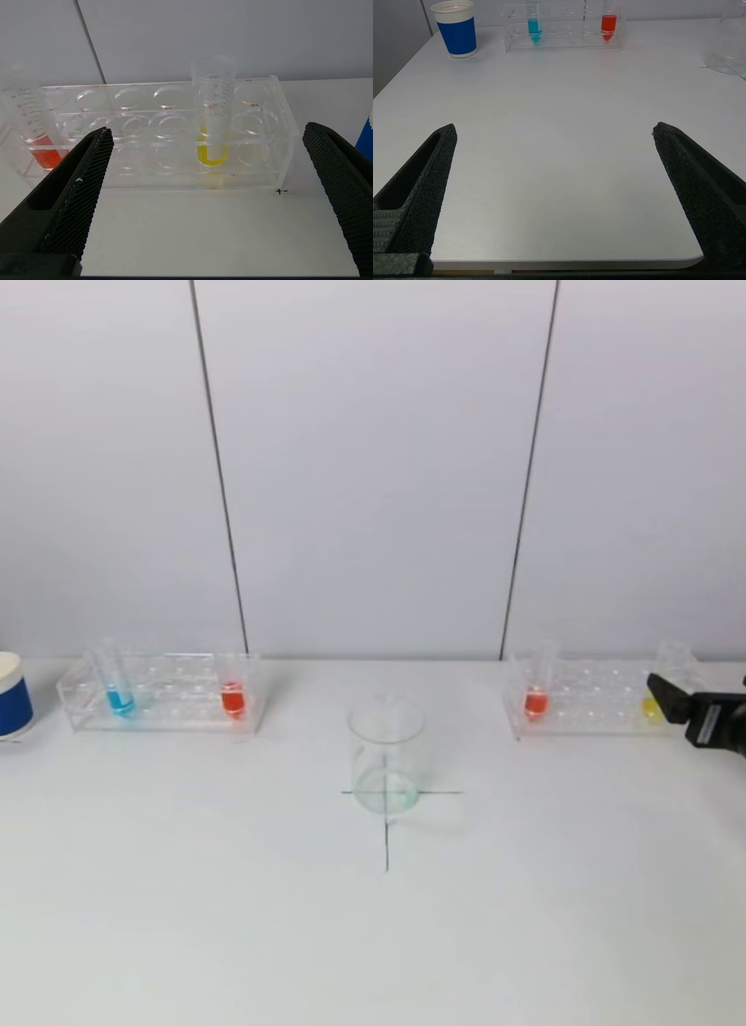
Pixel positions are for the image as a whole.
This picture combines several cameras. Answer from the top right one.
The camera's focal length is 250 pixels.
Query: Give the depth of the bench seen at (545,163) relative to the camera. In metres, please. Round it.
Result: approximately 0.28 metres
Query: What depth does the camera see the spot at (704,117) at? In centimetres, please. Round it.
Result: approximately 34 centimetres
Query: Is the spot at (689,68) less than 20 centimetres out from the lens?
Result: nope
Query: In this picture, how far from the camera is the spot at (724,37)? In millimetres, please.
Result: approximately 415 millimetres
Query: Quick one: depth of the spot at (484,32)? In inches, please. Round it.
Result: approximately 23 inches
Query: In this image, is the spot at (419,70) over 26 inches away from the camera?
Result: nope
